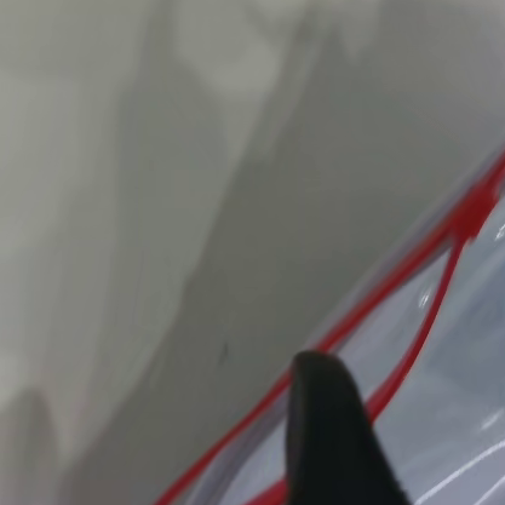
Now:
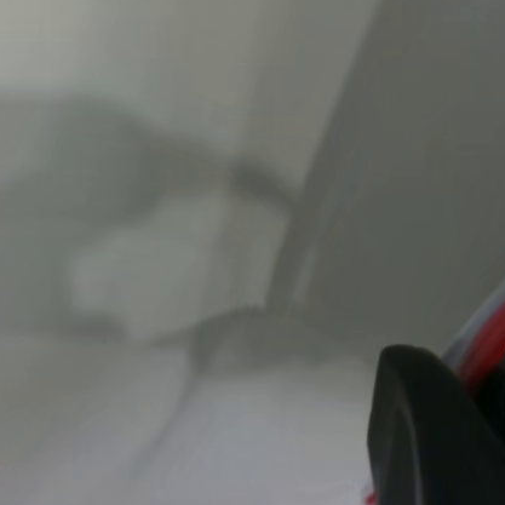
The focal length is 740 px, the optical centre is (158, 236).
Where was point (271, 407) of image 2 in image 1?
out of view
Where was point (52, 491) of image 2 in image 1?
out of view
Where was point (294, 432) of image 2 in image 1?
out of view
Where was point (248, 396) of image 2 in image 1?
out of view
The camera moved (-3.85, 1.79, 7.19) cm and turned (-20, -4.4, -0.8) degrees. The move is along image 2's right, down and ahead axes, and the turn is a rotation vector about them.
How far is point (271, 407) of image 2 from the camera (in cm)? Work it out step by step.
In image 1: out of view, so can't triangulate
Estimated depth ≈ 16.9 cm
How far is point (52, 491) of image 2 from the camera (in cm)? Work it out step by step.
In image 1: out of view, so can't triangulate
Estimated depth ≈ 15.4 cm
